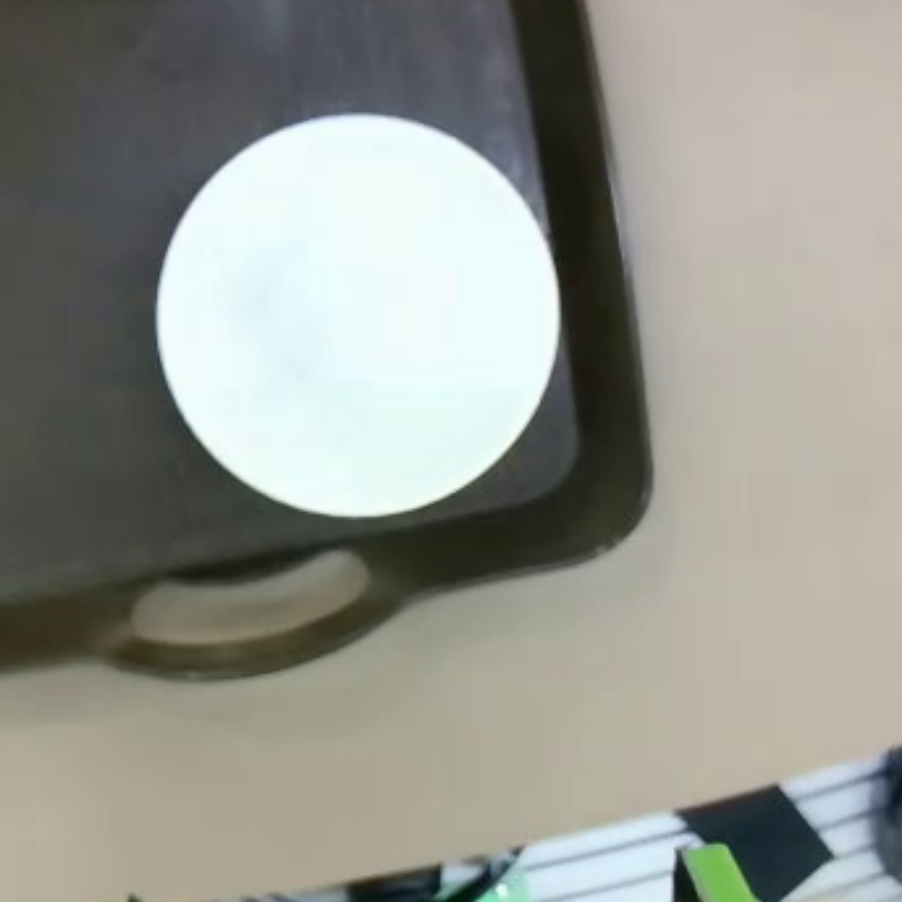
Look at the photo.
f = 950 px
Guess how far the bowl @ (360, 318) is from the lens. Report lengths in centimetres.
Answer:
26.1 cm
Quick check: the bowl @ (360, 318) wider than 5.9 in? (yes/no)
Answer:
No
